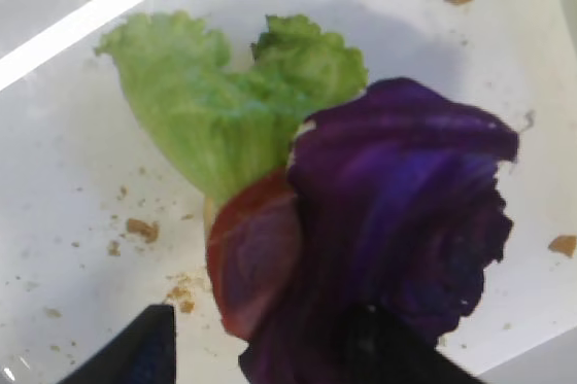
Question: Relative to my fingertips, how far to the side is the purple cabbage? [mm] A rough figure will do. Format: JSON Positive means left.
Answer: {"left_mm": -30}

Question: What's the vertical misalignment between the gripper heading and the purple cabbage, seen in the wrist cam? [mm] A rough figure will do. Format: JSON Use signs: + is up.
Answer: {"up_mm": 33}

